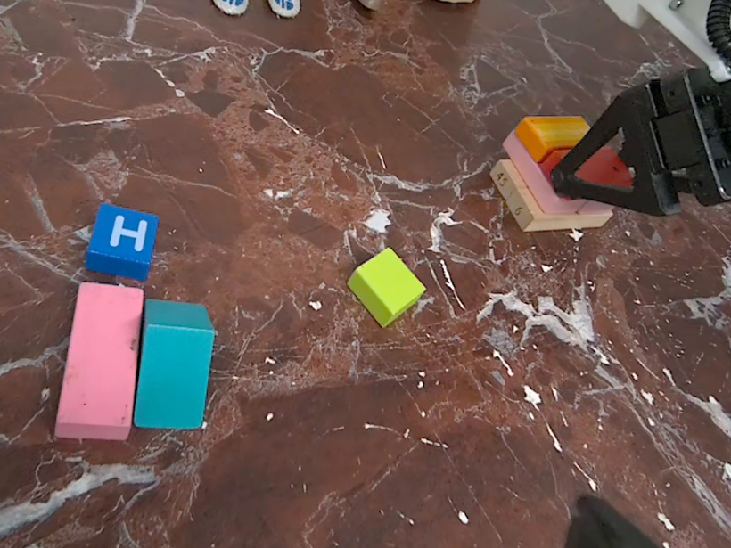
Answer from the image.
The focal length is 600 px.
Operator: Judging by the image, how wide do you think the pink block at (95, 409) is?
Robot: 3.0 centimetres
Operator: Tell me the distance between the camera and the pink block at (95, 409).
Robot: 24.4 centimetres
Operator: What's the span of the pink block at (95, 409) along its longest direction?
Robot: 6.2 centimetres
Operator: closest to cam between the lime green block at (386, 287) and the orange block at (546, 134)?
Robot: The lime green block
Operator: how far is it the pink block at (95, 409) to the orange block at (546, 134)
Robot: 32.6 centimetres
Operator: From where this photo was taken, how far away is the teal block at (178, 335)?
Robot: 26.0 centimetres
